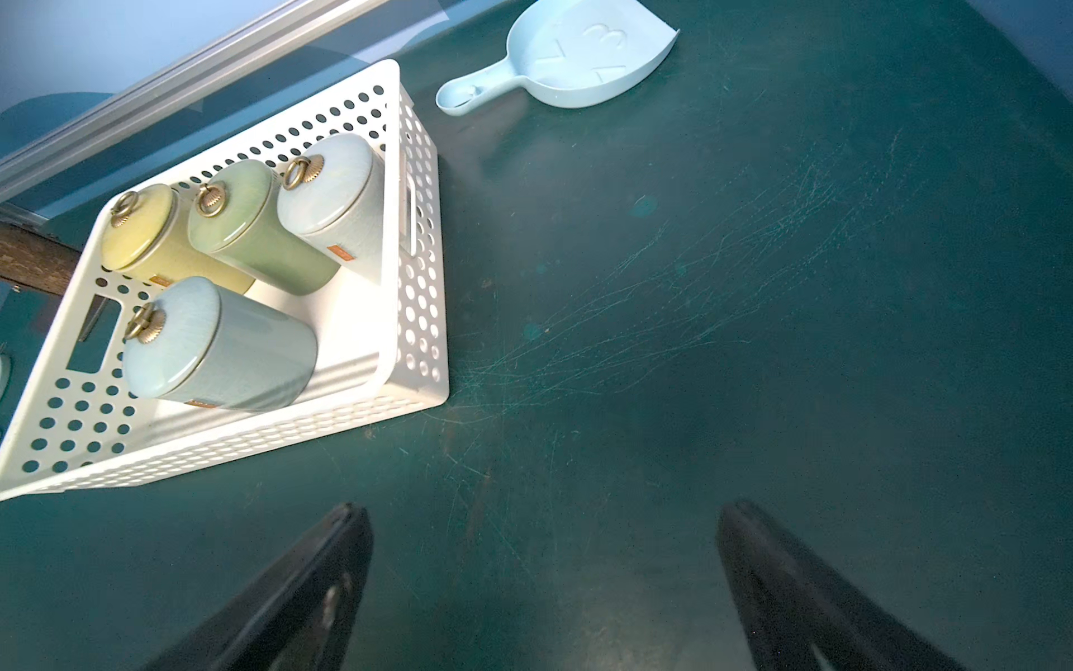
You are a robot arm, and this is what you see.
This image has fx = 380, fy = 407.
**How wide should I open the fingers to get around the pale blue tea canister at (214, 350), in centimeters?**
Around 8.0 centimeters, I'd say.

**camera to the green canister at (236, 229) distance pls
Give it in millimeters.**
I'd estimate 285 millimeters.

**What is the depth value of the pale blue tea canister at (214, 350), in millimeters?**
Close to 254 millimeters.

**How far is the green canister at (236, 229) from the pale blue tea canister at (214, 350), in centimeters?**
approx 8.9 centimeters

